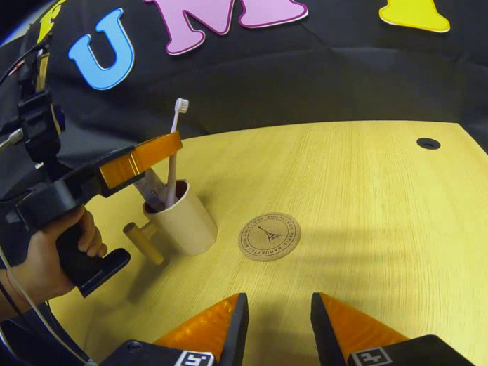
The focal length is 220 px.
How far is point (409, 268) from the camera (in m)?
0.213
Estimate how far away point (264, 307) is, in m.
0.226
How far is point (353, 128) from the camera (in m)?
0.515
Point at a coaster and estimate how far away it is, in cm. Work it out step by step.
Position in the image: (271, 232)
Edge pixels: (239, 237), (300, 237)
Apparent span = 300 - 239 = 61 px
Real span: about 8.9 cm
Depth = focal length * real span / apparent span = 220 * 8.9 / 61 = 32.1 cm
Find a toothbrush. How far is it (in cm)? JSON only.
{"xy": [171, 184], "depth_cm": 27.0}
